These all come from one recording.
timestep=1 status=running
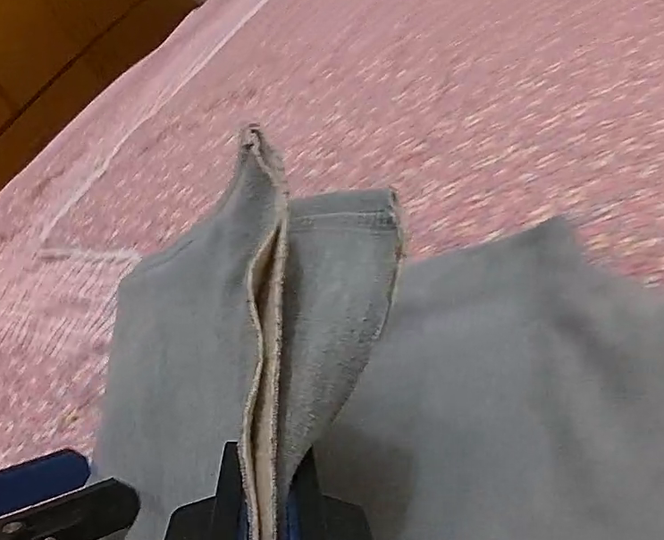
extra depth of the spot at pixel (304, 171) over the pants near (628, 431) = 19.7cm
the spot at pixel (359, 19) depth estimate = 51.1cm
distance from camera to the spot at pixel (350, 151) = 35.7cm
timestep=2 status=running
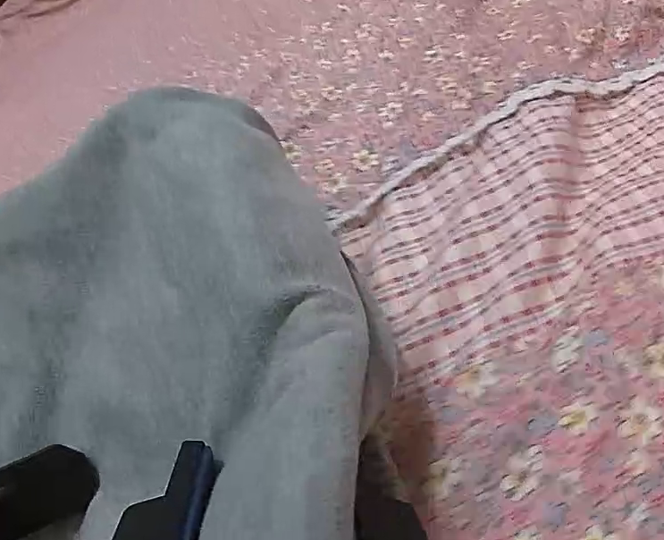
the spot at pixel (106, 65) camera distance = 53.5cm
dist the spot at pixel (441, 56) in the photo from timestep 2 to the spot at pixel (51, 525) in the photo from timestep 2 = 25.2cm
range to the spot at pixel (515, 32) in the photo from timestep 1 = 39.0cm
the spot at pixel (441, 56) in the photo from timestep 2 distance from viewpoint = 25.1cm
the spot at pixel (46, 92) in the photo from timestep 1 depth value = 178.1cm
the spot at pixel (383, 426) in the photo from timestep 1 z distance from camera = 20.2cm
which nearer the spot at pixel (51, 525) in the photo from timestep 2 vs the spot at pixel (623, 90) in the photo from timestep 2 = the spot at pixel (51, 525) in the photo from timestep 2
